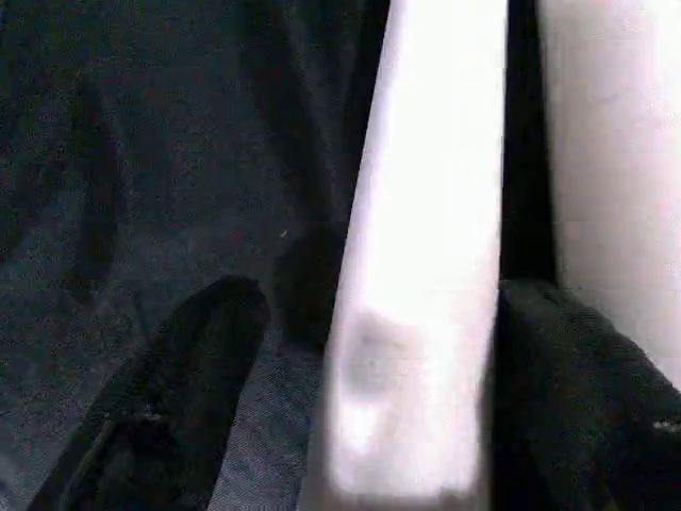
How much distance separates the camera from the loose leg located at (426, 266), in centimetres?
about 8.6 cm
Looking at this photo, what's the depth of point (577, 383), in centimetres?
about 6.5 cm
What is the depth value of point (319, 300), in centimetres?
about 13.4 cm
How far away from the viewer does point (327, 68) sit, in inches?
about 6.1 in
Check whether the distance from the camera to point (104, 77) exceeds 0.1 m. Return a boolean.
true
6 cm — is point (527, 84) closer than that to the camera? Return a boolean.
false
